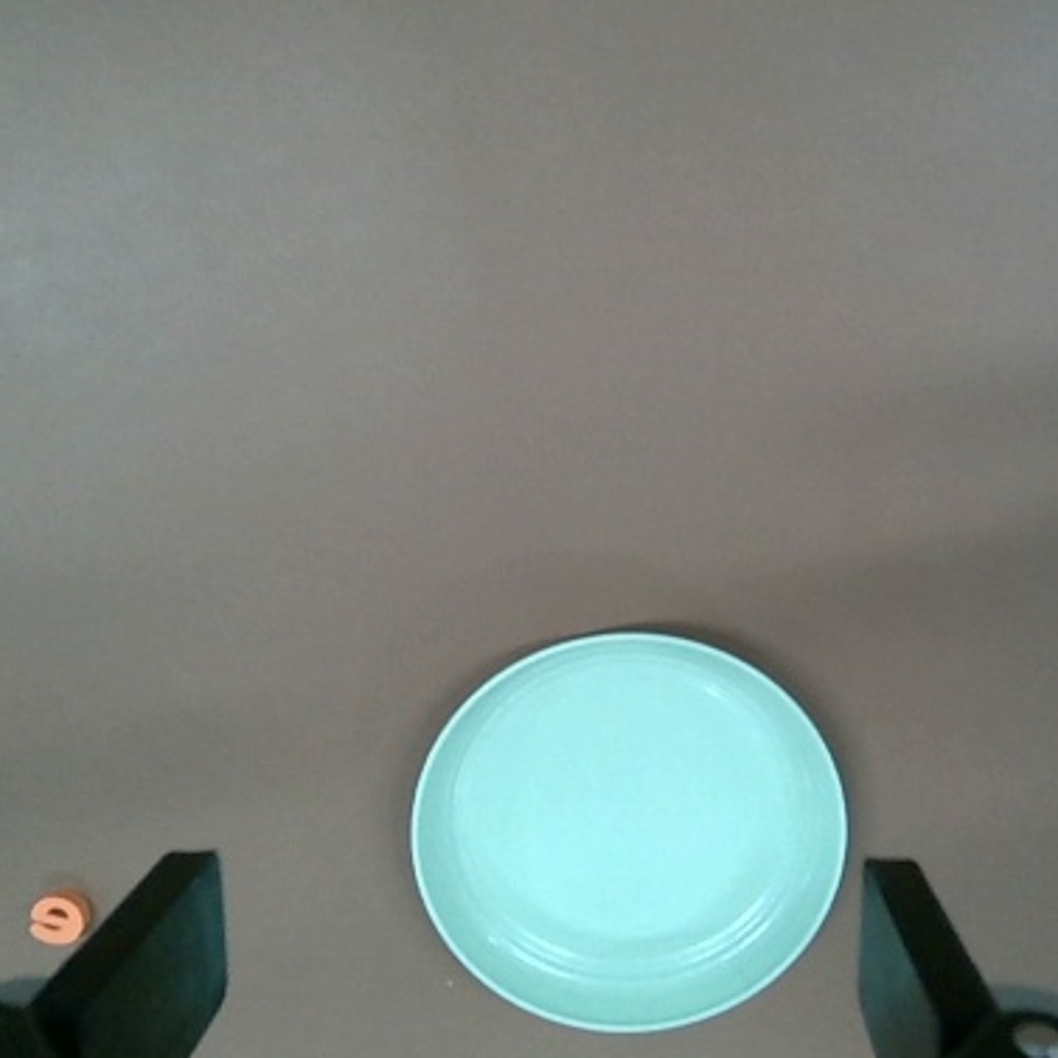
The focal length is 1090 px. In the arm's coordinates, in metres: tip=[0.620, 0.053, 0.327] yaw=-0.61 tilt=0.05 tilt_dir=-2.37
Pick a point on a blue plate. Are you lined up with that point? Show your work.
Blue plate: pixel (632, 818)
Spot straight below the gripper: (599, 502)
Offset right in the image ≈ 0.014 m
Offset up in the image ≈ -0.153 m
Image right, in the arm's axes = (cos(yaw), sin(yaw)) = (cos(-0.61), sin(-0.61)) = (0.820, -0.573)
Image up, in the arm's axes = (-sin(yaw), cos(yaw)) = (0.573, 0.820)
Move = offset right * image right + offset up * image up = 0.014 * (0.820, -0.573) + (-0.153) * (0.573, 0.820) = (-0.076, -0.133) m
Target = tip + move = (0.620, 0.053) + (-0.076, -0.133) = (0.544, -0.080) m
Distance to move = sqrt((-0.076)^2 + (-0.133)^2) = 0.153 m
Lined up (within 0.02 m)? 0.153 >= 0.02, so no
